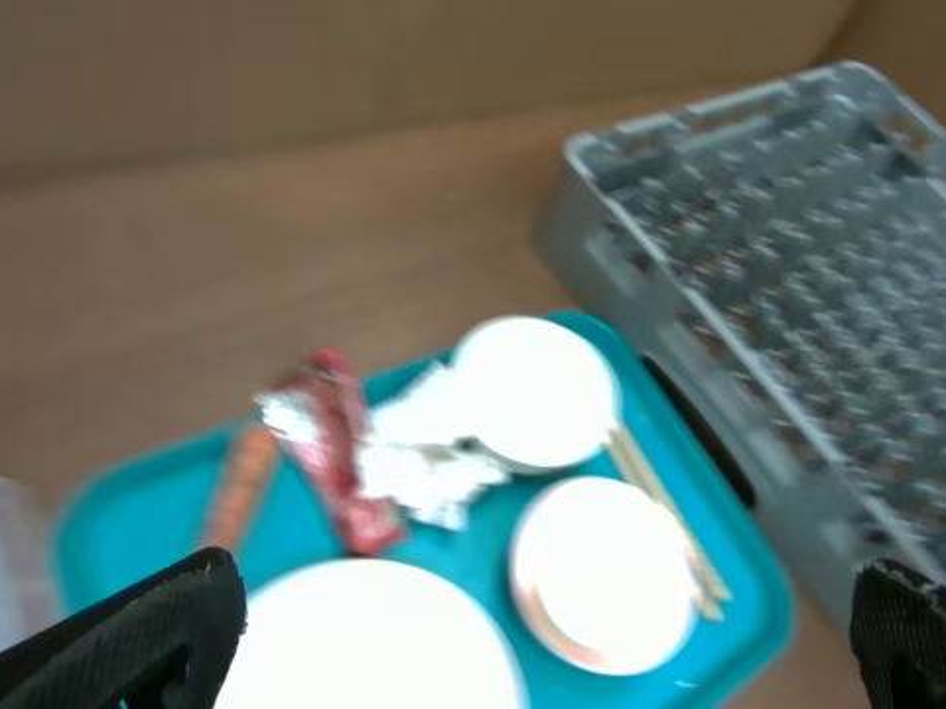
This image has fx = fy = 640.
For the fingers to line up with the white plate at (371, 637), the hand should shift 10.5 centimeters to the left.
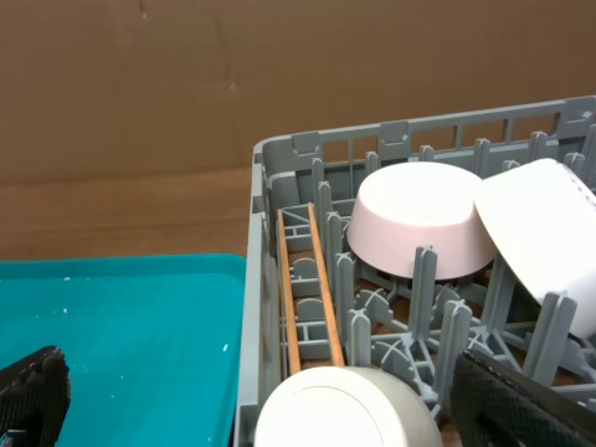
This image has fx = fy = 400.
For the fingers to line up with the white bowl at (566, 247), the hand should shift 16.7 centimeters to the right.
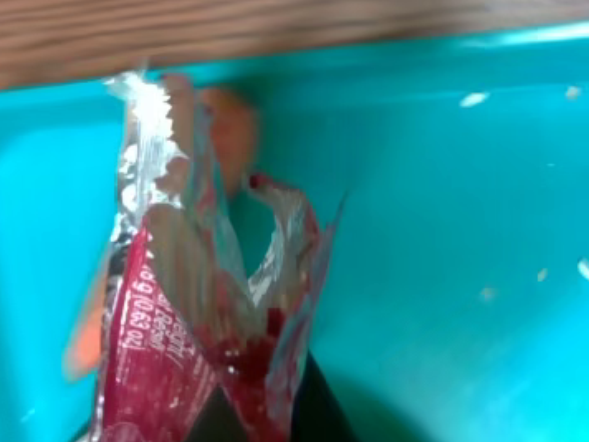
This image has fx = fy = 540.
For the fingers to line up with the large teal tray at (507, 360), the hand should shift 7.4 centimeters to the right.
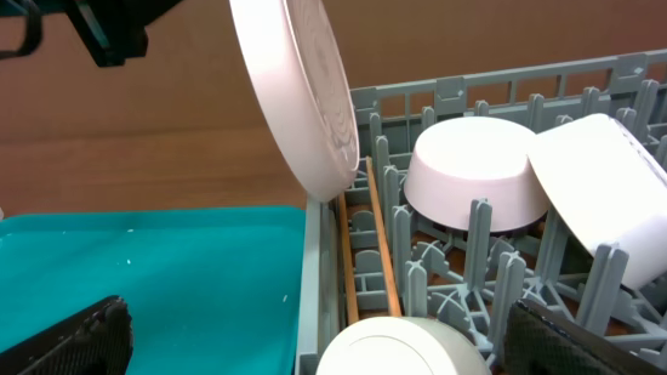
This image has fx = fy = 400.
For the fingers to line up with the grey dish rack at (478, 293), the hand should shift 11.4 centimeters to the right.
